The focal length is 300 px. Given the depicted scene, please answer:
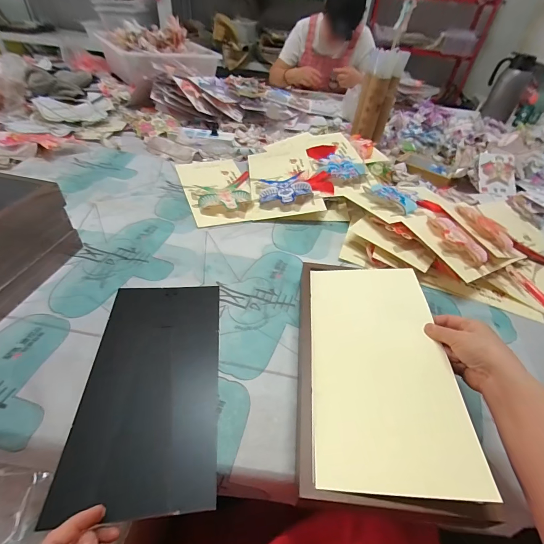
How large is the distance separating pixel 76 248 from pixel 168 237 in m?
0.172

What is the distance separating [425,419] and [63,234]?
25.45 inches

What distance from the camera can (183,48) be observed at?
1.507 meters

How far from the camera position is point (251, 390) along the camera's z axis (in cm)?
41.7

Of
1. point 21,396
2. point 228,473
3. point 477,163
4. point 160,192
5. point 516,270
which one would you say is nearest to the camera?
point 228,473

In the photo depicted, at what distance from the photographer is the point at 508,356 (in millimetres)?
342

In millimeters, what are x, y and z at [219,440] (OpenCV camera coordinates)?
(-63, 205, 369)

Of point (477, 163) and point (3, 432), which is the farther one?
point (477, 163)

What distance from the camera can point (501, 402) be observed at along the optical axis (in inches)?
12.78

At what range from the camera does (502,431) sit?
0.325 m

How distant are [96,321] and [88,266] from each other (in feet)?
0.478

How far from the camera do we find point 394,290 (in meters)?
0.485

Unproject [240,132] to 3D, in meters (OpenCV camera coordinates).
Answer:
(-0.112, -0.493, 1.070)

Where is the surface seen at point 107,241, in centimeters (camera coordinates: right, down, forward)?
(-33.9, -6.3, 62.6)

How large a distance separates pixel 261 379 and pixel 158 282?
0.257 metres

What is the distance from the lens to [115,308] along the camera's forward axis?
49.3cm

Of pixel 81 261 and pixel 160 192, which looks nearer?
pixel 81 261

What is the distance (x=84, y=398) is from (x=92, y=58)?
172.0cm

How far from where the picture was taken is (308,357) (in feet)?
1.368

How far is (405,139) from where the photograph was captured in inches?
47.17

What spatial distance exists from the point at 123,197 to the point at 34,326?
395mm

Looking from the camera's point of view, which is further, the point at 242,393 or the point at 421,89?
the point at 421,89

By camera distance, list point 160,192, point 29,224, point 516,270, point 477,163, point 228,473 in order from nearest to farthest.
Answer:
point 228,473 < point 29,224 < point 516,270 < point 160,192 < point 477,163
